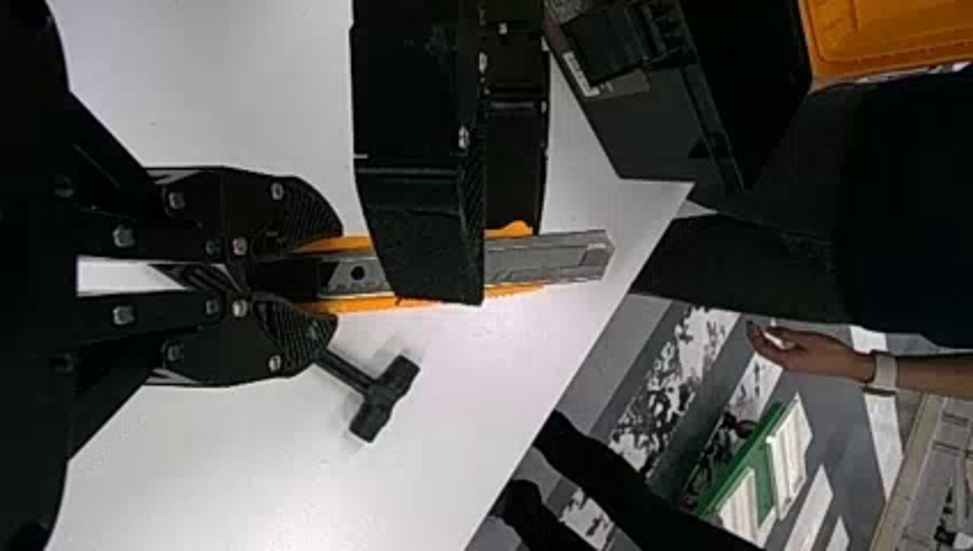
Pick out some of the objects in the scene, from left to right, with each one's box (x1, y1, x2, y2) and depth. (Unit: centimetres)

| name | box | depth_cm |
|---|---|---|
| black plastic box | [546, 0, 812, 193] | 39.6 |
| orange plastic bin | [801, 0, 973, 83] | 50.7 |

